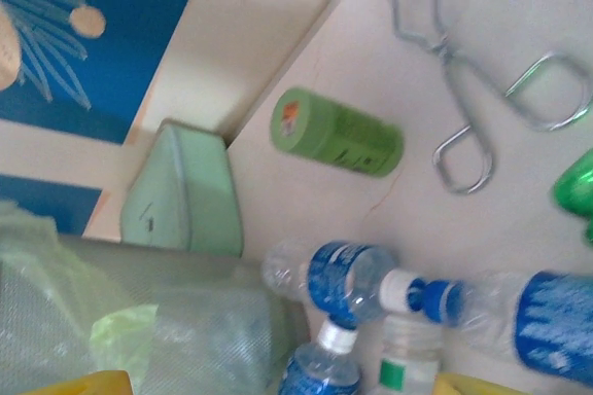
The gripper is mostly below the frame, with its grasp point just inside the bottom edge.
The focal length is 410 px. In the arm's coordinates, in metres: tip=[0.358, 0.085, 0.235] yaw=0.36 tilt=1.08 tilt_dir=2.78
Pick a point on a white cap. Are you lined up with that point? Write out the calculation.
White cap: pixel (334, 338)
Going straight down, the gripper lands at: (568, 352)
Offset right in the picture ≈ -0.172 m
Offset up in the picture ≈ -0.004 m
Picture right, in the arm's axes = (cos(yaw), sin(yaw)) = (cos(0.36), sin(0.36)) = (0.936, 0.352)
Picture up, in the arm's axes = (-sin(yaw), cos(yaw)) = (-0.352, 0.936)
Move = offset right × picture right + offset up × picture up = -0.172 × (0.936, 0.352) + (-0.004) × (-0.352, 0.936) = (-0.160, -0.064) m
New position = tip + move = (0.358, 0.085) + (-0.160, -0.064) = (0.198, 0.021) m
Distance to move = √((-0.160)² + (-0.064)²) = 0.172 m
Lined up (within 0.02 m)? 0.172 ≥ 0.02, so no
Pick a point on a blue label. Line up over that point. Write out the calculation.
Blue label: pixel (562, 309)
Going straight down, the gripper lands at: (568, 352)
Offset right in the picture ≈ -0.001 m
Offset up in the picture ≈ 0.021 m
Picture right, in the arm's axes = (cos(yaw), sin(yaw)) = (cos(0.36), sin(0.36)) = (0.936, 0.352)
Picture up, in the arm's axes = (-sin(yaw), cos(yaw)) = (-0.352, 0.936)
Move = offset right × picture right + offset up × picture up = -0.001 × (0.936, 0.352) + 0.021 × (-0.352, 0.936) = (-0.008, 0.019) m
New position = tip + move = (0.358, 0.085) + (-0.008, 0.019) = (0.350, 0.104) m
Distance to move = √((-0.008)² + 0.019²) = 0.021 m
Already lined up (within 0.02 m)? 0.021 ≥ 0.02, so no
